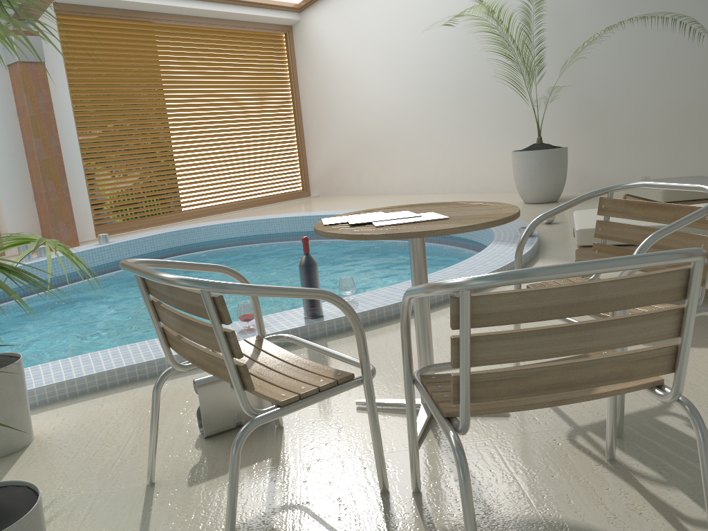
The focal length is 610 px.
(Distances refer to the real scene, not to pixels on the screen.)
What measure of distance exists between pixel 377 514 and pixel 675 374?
837mm

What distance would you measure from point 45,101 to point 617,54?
6877 mm

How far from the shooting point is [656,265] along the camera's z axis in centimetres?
117

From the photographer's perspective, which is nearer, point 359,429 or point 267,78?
point 359,429

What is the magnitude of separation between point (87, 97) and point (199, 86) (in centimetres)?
188

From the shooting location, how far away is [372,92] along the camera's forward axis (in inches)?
392

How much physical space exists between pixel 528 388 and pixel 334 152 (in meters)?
9.73

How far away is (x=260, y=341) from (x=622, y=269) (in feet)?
4.09

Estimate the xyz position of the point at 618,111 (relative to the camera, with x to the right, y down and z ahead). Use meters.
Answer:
(3.29, -1.92, 7.63)

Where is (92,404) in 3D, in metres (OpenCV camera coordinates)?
(-1.11, 0.59, 2.61)

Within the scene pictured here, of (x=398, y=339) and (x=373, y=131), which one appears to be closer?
(x=398, y=339)

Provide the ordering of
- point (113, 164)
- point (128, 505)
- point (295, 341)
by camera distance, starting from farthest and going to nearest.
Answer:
point (113, 164) → point (295, 341) → point (128, 505)

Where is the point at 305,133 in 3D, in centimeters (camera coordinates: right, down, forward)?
(-88, -240, 1112)

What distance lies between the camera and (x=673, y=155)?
7.34 meters

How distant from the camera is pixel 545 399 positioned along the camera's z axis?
1449mm

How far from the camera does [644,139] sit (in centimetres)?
751

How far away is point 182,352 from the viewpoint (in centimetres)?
178

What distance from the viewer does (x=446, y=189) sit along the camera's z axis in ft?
31.1

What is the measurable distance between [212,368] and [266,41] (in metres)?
10.0

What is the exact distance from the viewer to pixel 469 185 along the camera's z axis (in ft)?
30.2

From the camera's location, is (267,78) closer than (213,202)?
No

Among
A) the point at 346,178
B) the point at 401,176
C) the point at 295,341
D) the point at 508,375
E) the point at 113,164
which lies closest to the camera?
the point at 508,375

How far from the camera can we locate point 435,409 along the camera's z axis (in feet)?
4.79
